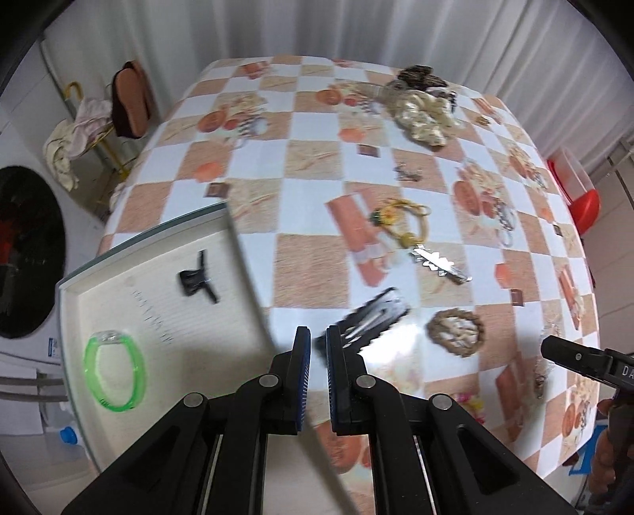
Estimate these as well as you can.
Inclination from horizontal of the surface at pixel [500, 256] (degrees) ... 0
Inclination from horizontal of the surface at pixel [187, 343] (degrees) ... 1
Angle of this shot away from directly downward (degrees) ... 24
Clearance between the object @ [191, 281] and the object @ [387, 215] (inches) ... 7.1
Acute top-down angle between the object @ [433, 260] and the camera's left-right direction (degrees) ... 28
